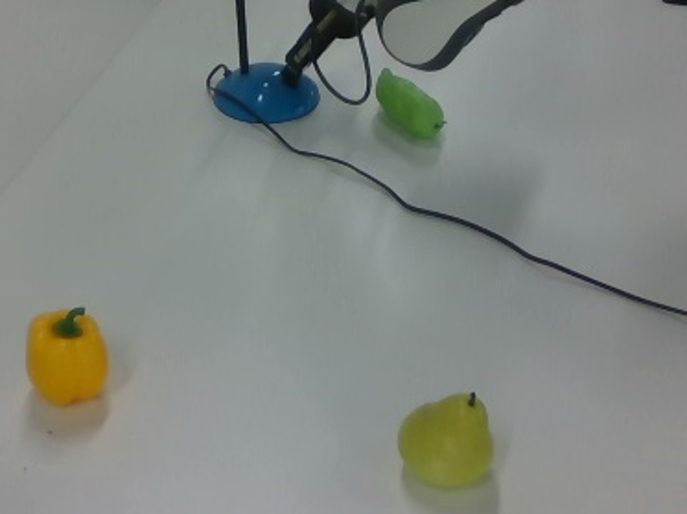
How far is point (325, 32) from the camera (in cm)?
133.2
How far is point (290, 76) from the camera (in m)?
1.442
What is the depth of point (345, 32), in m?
1.327
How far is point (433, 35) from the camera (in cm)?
113.6
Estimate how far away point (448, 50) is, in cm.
114.8
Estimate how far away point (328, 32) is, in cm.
133.0
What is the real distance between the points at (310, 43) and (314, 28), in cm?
2.0
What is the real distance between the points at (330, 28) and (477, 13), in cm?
25.1
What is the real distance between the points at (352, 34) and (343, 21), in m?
0.030
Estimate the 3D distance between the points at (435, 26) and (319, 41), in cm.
23.5
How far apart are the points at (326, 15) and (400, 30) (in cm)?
18.2
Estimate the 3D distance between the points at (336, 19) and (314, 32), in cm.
3.8
